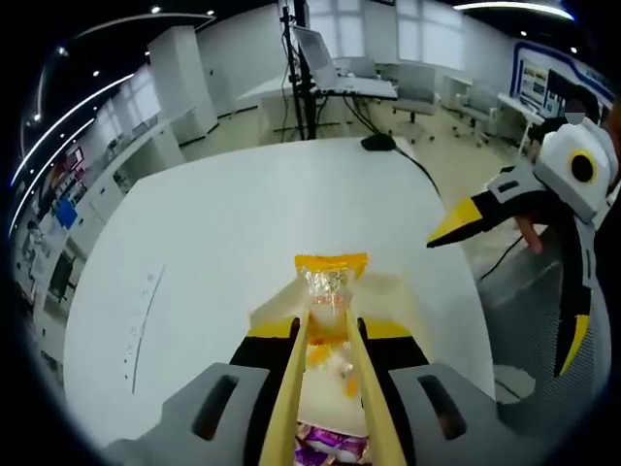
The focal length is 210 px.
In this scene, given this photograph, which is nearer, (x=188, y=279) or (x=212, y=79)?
(x=188, y=279)

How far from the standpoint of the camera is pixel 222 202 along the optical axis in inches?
17.18

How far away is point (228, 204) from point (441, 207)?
458 mm

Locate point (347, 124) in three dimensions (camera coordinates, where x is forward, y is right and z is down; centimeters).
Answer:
(250.7, 29.3, -141.8)

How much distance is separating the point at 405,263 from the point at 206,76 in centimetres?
510.7

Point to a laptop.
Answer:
(315, 49)

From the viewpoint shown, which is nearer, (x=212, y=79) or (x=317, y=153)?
(x=317, y=153)

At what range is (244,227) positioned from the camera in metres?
0.37

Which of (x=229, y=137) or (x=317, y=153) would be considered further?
(x=229, y=137)

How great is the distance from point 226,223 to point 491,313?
1.681 feet

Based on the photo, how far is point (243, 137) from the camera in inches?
106.20

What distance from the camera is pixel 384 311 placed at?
24.2cm

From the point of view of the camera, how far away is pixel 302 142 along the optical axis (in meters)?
0.59

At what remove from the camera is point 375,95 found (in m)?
0.51

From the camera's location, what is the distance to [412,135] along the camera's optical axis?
83.81 inches

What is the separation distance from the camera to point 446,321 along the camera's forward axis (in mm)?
222

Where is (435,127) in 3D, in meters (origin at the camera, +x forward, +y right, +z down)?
(2.401, 1.580, -1.479)

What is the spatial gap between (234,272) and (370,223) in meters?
0.24
